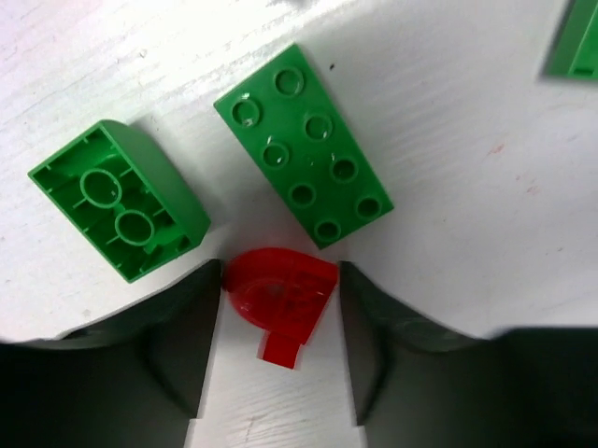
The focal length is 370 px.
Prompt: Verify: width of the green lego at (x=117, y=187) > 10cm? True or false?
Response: false

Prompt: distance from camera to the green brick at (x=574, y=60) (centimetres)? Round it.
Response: 11

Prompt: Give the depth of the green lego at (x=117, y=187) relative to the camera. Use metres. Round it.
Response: 0.12

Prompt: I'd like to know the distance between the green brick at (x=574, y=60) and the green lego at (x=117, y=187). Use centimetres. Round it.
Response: 15

